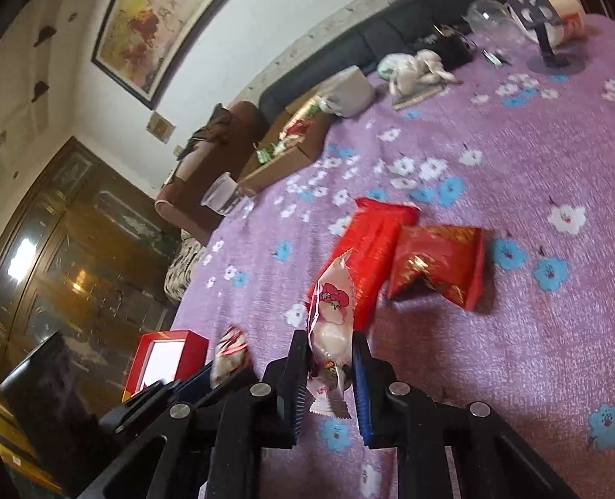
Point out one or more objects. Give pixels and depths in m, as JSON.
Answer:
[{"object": "pink-and-white wrapped sweet", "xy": [331, 318], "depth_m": 0.107}]

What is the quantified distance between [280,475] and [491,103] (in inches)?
14.62

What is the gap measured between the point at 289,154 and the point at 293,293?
0.786ft

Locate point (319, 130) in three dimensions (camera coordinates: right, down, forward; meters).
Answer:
(0.016, -0.195, 0.406)

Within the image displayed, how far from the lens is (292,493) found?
12.0cm

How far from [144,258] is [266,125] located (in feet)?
7.501

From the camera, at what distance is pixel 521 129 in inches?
5.98

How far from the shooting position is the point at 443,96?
0.256 meters

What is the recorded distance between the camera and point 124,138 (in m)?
2.280

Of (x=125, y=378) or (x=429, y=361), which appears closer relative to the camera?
(x=429, y=361)

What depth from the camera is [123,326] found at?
95.70 inches

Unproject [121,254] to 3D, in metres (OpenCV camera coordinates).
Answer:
(-2.197, 0.013, 2.610)

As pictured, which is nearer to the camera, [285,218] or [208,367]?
[208,367]

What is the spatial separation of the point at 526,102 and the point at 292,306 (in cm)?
29.9

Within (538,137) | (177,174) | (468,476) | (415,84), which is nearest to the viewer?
(468,476)

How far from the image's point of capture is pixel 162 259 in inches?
117.14

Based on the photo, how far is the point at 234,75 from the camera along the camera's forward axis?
1555 mm

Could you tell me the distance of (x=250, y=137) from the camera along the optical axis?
157.5cm
